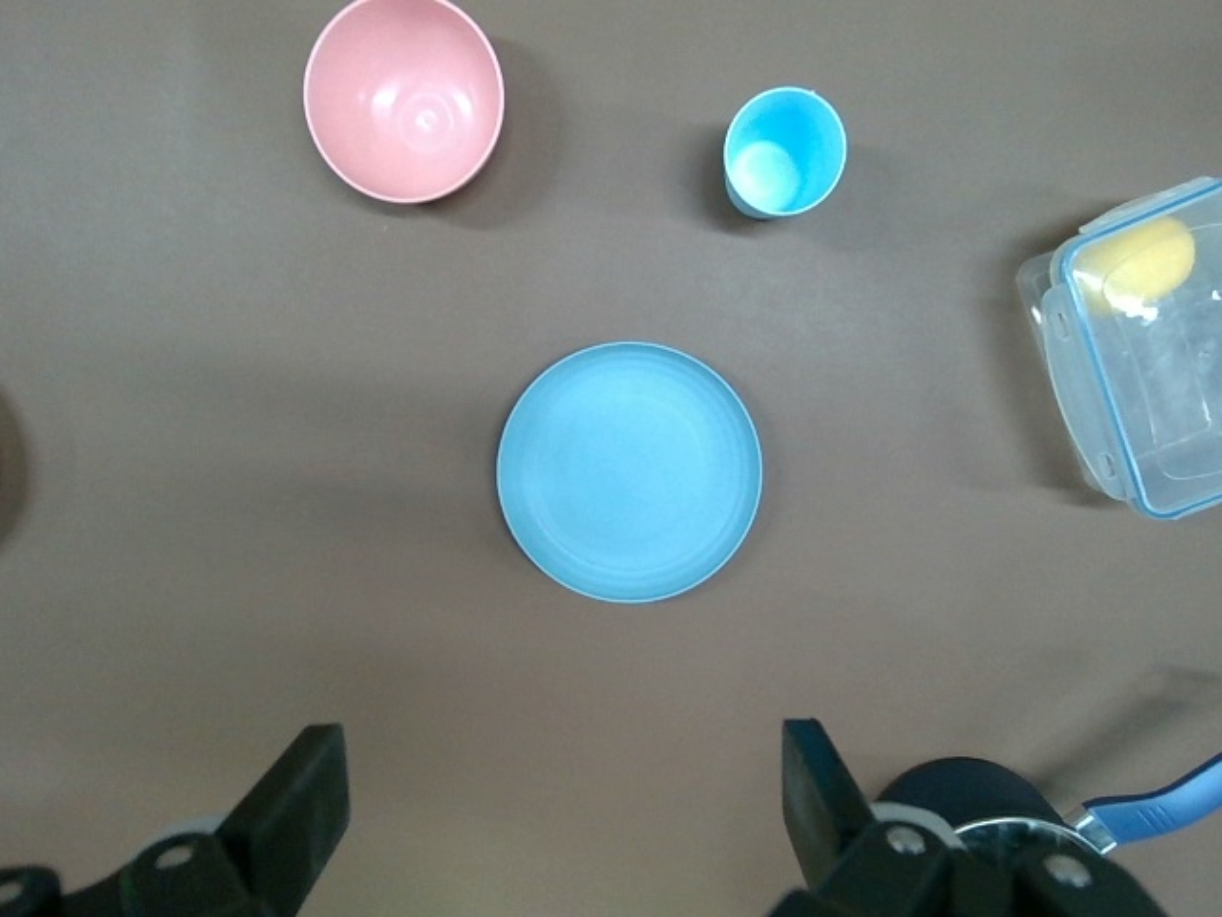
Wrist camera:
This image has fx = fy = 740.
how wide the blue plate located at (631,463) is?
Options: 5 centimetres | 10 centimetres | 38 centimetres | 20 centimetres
20 centimetres

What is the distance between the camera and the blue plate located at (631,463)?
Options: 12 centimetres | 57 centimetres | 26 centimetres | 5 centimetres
57 centimetres

